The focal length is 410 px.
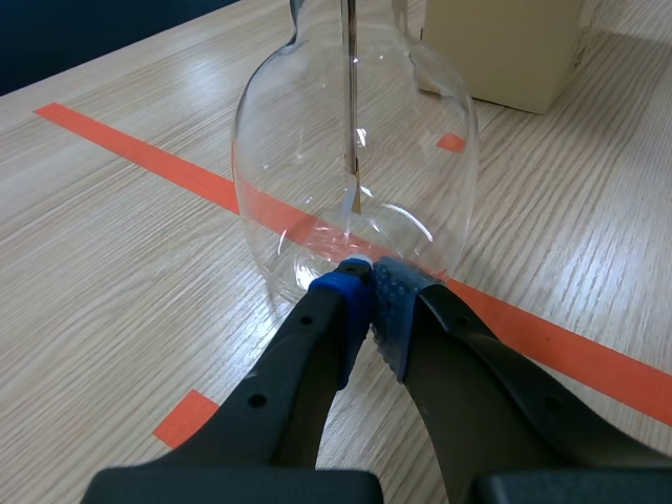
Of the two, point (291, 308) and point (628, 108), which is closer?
point (291, 308)

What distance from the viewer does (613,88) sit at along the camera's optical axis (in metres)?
0.293

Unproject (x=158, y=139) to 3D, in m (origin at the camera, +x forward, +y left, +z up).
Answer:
(0.293, 0.130, 0.087)

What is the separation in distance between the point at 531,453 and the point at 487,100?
0.280m

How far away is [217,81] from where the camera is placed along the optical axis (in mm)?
356

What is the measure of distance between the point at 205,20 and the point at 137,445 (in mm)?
494

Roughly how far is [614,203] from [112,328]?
0.820 feet

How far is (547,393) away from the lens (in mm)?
68

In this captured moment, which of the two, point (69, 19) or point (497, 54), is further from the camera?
point (69, 19)

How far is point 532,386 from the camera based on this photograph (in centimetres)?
7.0

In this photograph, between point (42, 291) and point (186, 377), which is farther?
point (42, 291)

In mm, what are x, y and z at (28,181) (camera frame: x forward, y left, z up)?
(269, 205, 52)

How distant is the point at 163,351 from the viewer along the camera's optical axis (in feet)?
0.558

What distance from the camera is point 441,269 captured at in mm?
184

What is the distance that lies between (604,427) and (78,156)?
1.084ft

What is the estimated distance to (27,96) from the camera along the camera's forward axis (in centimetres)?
36.8

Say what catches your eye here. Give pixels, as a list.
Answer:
- foil leaf (356,201)

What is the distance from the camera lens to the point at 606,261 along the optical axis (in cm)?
18.3
